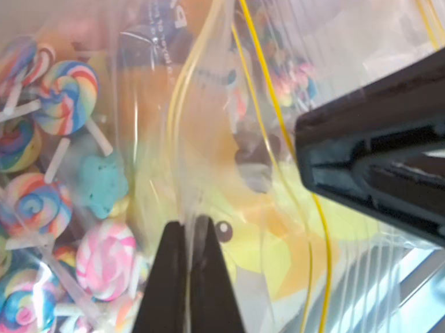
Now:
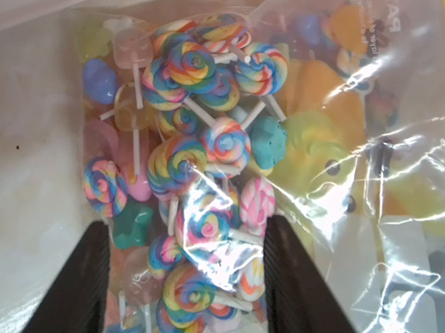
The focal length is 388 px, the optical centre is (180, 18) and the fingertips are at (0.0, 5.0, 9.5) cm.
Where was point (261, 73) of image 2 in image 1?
[60, 106]
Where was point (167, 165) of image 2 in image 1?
out of view
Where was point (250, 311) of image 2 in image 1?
out of view
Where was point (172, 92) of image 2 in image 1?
out of view
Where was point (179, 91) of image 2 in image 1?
out of view
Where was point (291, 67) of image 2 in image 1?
[114, 81]
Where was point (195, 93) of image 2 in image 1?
out of view
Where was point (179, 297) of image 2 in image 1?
out of view
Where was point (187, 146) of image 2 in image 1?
out of view
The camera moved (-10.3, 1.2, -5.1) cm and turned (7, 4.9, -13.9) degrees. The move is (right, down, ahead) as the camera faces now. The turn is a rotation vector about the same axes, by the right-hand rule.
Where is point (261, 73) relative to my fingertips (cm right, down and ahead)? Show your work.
In image 1: (60, 106)
Lens distortion: small
Corrected for the turn = (60, 106) rotated by (-7, -4.9, 13.9) degrees = (-7, 123)
Shift in x = -7 − 261 = -268 px
Pixels from centre = -7 − 180 = -187 px
Depth = (focal length × move right − pixels from centre × move ahead) / shift = (388 × (-10.3) − (-187) × (-5.1)) / (-268) = (-3996.4 − 953.7) / (-268) = -4950.1 / (-268) = 18.5 cm
Right of the camera = (x − centre x) × depth / focal length = (261 − 180) × 18.5 / 388 = 3.9 cm
Down from the camera = (y − centre y) × depth / focal length = (73 − 18) × 18.5 / 388 = 2.6 cm
Offset = (right, down, depth) − fingertips = (3.9, 2.6, 18.5) − (0.0, 5.0, 9.5) = (3.9, -2.4, 9.0) cm
Would closing now pinch that exact spot? no
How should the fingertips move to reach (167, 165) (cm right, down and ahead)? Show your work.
In image 1: out of view, so can't triangulate
Depth ≈ 17.4 cm
Right of the camera ≈ -0.6 cm
Down from the camera ≈ 6.2 cm
Offset = (right, down, depth) − fingertips = (-0.6, 6.2, 17.4) − (0.0, 5.0, 9.5) = (-0.6, 1.2, 7.9) cm
Would closing now pinch that exact spot? no
